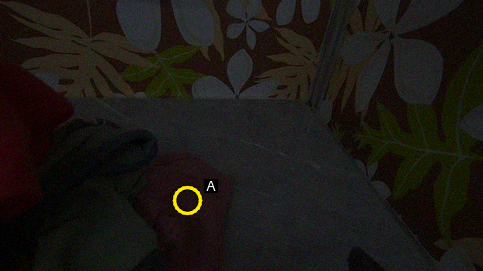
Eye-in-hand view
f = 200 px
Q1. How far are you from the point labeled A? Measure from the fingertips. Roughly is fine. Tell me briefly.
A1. Close to 136 millimeters.

